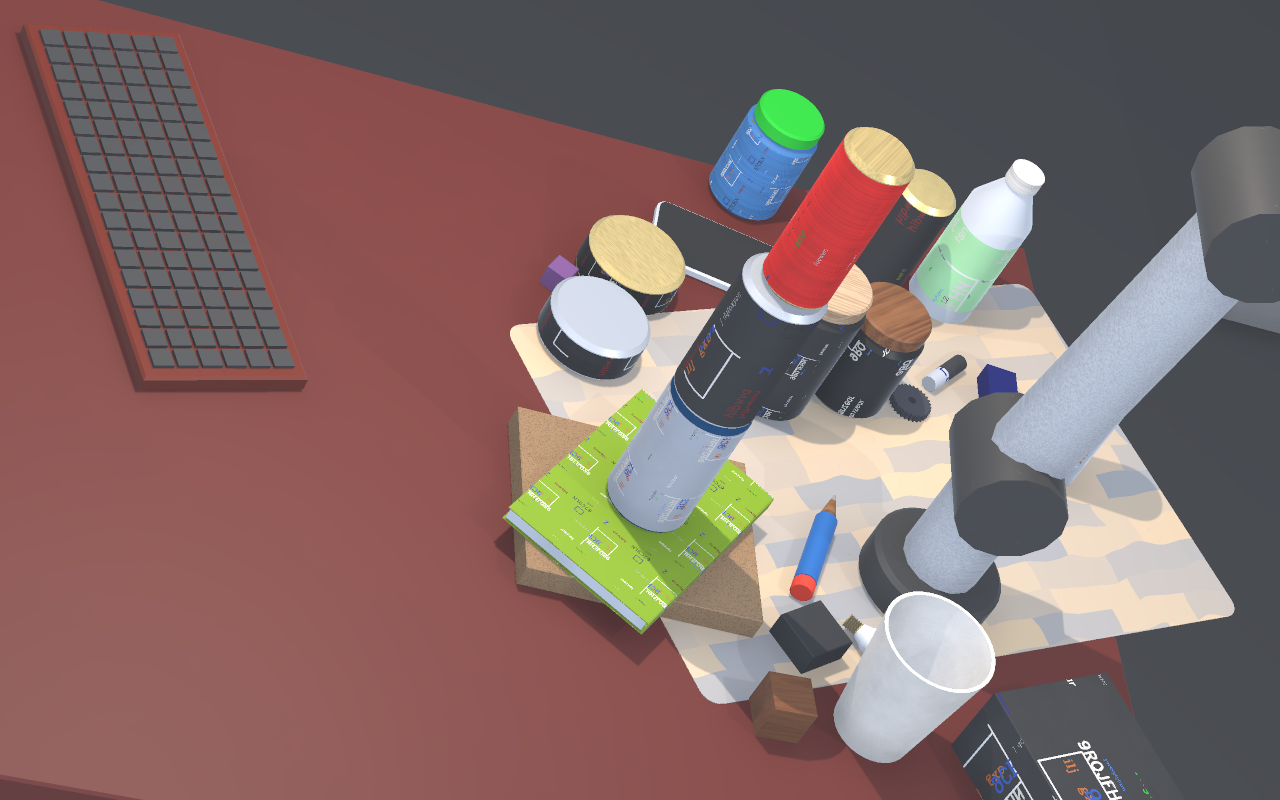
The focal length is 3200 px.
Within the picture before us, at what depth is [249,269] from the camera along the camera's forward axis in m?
2.391

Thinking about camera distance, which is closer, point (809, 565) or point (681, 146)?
point (809, 565)

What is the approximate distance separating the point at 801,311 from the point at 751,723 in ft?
1.051

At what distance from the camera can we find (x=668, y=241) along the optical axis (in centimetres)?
258.7

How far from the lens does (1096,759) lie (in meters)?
2.349

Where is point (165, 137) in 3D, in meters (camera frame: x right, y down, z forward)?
(-0.363, -0.201, 2.450)

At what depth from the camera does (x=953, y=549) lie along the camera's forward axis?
2.420 m

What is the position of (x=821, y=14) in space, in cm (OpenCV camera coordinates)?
(24.2, -51.4, 426.6)

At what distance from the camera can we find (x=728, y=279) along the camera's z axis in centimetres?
263.1

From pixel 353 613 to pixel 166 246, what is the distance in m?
0.332

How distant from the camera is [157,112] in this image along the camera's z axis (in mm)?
2465

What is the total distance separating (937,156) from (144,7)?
1.076m

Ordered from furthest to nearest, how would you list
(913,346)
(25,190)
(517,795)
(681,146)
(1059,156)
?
(1059,156) > (681,146) > (913,346) > (25,190) > (517,795)

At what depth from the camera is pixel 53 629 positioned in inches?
83.18

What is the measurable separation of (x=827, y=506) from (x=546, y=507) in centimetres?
26.8

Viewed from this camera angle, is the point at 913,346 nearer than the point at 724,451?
No

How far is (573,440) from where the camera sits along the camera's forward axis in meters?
2.409

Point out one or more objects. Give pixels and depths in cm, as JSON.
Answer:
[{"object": "bottle", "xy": [977, 244], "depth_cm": 266.7}, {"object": "cube", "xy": [557, 272], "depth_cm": 253.0}]
